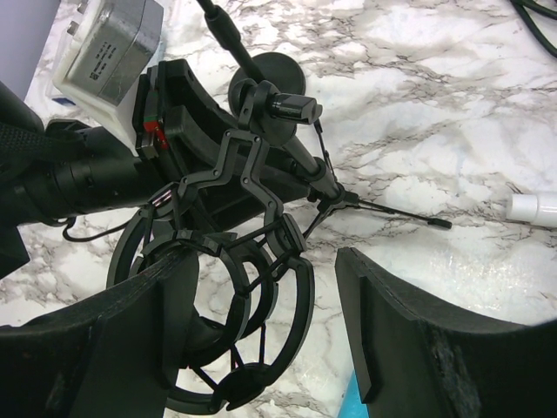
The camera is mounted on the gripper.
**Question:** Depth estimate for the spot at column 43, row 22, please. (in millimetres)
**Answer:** 695

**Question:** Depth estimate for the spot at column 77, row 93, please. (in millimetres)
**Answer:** 151

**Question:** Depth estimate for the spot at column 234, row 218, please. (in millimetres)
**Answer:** 252

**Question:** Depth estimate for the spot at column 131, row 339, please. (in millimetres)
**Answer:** 84

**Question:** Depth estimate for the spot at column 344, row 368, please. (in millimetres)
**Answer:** 365

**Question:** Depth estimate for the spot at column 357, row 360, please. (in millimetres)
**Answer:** 115

